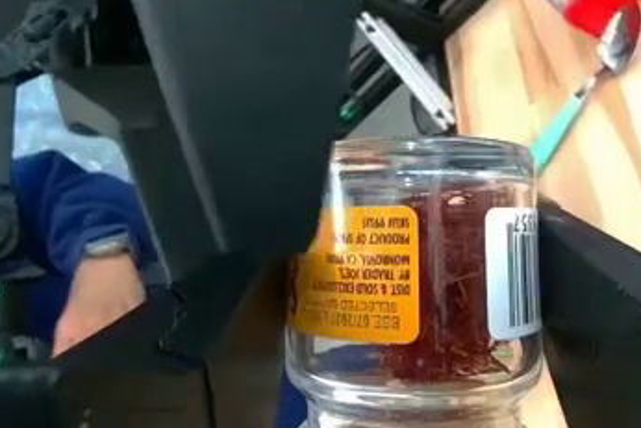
Query: Estimate the distance from the camera to the spice jar at (412, 304). In m, please. Use a full sentence.
Result: Along the camera's viewing axis, the spice jar at (412, 304) is 0.081 metres out.
Query: Sideways, where's the spice jar at (412, 304) compared to the fingertips? In m, please. Use a full sentence.
Result: Compared with the fingertips, the spice jar at (412, 304) sits off to the side by 0.004 metres to the left.
